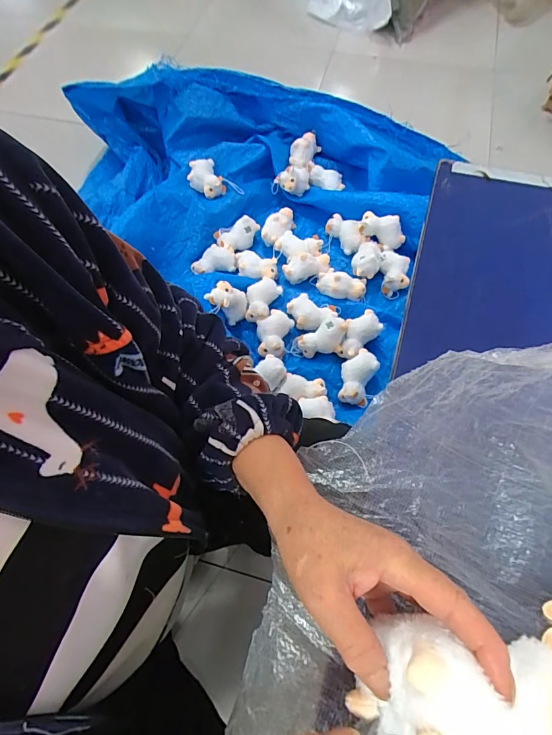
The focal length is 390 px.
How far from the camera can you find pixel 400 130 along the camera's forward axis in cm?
110.1

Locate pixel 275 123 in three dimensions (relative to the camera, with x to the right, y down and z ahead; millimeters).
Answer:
(-1, -685, 1099)

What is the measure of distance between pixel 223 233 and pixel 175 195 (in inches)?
5.84

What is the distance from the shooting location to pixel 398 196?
99.2cm

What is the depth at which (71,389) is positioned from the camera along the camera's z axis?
0.690ft

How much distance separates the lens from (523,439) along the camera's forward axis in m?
0.307

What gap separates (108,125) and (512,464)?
1.238 metres

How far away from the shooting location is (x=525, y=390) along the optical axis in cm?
31.4

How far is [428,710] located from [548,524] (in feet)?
0.552

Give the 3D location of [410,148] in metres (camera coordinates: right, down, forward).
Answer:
(0.379, -0.619, 1.107)

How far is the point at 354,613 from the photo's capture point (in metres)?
0.211

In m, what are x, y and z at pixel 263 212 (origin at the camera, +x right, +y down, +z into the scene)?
(-0.033, -0.425, 1.073)

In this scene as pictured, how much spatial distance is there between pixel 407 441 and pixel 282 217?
854 millimetres

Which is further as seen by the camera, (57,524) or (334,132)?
(334,132)

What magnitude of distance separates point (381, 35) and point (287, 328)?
3.753 feet

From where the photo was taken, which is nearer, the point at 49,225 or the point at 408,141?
the point at 49,225

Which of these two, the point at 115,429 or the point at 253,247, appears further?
the point at 253,247

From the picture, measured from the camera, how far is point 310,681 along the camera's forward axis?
25.4 cm

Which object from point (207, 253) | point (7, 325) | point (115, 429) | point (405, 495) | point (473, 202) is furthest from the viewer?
point (207, 253)

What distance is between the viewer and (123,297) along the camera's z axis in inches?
9.73

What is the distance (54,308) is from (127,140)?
1085mm

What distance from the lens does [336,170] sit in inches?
44.14

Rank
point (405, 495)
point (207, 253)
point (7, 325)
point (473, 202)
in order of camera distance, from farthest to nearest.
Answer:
point (207, 253)
point (473, 202)
point (405, 495)
point (7, 325)
